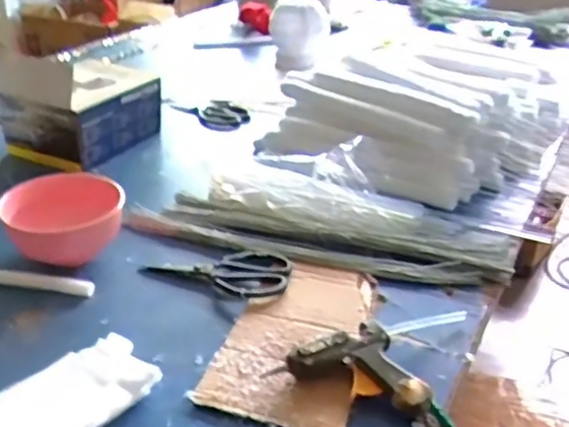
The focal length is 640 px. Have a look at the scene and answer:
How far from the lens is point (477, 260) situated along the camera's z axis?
79.0 centimetres

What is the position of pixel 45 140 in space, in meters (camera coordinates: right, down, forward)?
(-0.393, -0.120, 1.041)

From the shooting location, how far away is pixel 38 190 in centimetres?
78.6

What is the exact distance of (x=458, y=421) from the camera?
85.9 cm

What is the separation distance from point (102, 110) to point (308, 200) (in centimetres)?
40.0

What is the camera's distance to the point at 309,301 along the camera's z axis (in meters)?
0.729

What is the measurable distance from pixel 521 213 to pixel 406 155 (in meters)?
0.185

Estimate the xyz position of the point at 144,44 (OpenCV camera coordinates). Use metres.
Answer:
(-0.361, -0.437, 1.639)

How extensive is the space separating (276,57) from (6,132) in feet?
2.270

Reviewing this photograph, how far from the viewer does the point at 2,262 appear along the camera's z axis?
31.60 inches

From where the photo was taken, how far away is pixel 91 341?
2.237ft

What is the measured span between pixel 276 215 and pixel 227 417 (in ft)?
1.109

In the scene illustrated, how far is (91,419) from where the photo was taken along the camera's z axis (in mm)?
566

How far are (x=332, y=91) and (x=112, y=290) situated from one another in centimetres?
49.8

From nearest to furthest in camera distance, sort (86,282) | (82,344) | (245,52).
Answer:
(82,344) < (86,282) < (245,52)

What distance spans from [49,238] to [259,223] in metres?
0.269

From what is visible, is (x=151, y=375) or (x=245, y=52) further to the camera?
(x=245, y=52)

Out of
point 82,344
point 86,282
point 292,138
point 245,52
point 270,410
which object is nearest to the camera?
point 270,410

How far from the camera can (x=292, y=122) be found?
1.064m

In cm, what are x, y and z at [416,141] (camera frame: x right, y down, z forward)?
(19.2, -10.5, 92.8)

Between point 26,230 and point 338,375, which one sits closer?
point 338,375

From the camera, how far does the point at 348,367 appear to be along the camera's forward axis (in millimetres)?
615

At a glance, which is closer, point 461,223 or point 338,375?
point 338,375
